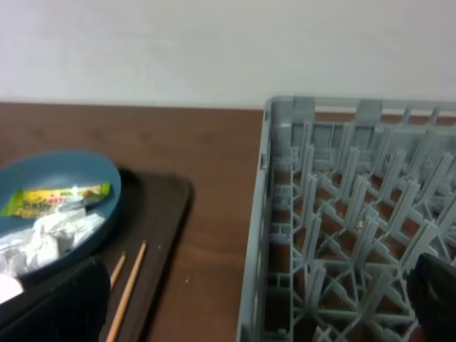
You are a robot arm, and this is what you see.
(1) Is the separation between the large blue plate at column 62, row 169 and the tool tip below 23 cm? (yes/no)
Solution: No
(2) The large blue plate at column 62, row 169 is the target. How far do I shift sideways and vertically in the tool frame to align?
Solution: 27.1 cm left; 10.6 cm down
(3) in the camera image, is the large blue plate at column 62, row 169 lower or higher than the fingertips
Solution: Higher
